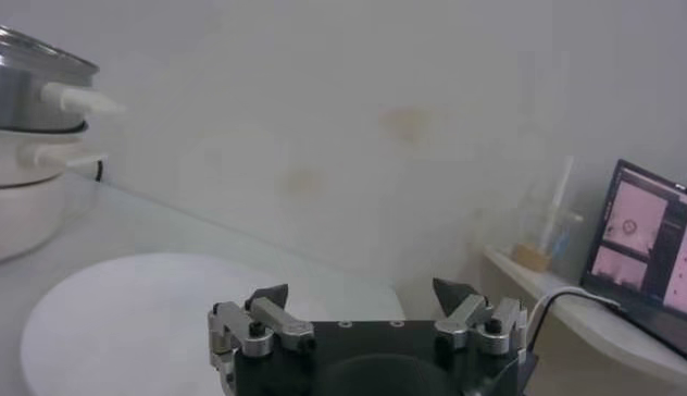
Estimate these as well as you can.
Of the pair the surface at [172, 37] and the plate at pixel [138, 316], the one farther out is the surface at [172, 37].
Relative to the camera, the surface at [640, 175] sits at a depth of 66 cm.
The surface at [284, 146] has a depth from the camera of 69 cm.
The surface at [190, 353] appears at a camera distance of 35 cm.
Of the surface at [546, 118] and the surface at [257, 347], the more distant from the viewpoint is the surface at [546, 118].
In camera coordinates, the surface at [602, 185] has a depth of 72 cm.
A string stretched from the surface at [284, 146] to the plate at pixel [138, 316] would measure 40 cm.
